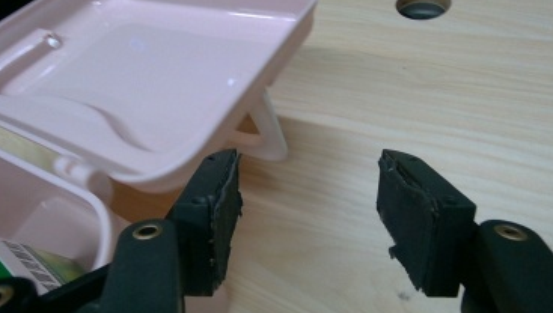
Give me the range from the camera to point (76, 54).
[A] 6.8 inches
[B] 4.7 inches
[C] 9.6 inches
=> C
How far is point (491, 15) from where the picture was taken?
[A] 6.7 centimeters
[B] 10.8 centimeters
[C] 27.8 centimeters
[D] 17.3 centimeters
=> C
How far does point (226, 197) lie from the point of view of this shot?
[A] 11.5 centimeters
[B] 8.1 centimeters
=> B
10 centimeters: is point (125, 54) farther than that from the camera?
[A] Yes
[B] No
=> A
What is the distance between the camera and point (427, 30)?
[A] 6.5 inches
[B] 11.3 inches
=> B
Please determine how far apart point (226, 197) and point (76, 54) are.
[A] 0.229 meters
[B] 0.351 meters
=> A
